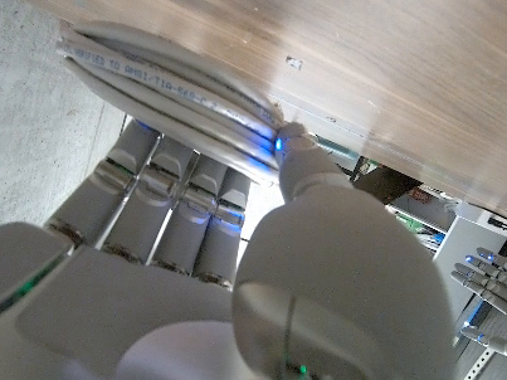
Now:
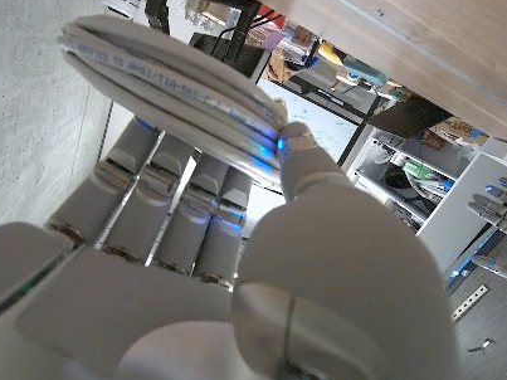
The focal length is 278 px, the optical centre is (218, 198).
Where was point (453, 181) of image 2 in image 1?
[442, 235]
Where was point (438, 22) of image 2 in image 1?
[380, 131]
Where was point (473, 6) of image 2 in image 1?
[401, 128]
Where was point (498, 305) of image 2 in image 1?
out of view
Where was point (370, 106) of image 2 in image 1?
[354, 167]
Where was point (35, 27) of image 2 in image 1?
[40, 119]
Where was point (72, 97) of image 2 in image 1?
[71, 171]
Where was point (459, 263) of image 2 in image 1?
[465, 318]
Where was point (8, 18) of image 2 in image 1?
[15, 117]
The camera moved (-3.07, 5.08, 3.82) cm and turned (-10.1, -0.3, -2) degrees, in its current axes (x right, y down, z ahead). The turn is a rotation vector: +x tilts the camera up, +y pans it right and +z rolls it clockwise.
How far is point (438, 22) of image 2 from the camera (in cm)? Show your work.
Match in image 1: (380, 131)
Lens distortion: small, but non-square pixels can throw off triangulation
Estimated depth ~ 34.3 cm
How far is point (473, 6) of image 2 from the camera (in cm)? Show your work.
Match in image 1: (401, 128)
Lens distortion: small, but non-square pixels can throw off triangulation
Estimated depth ~ 28.4 cm
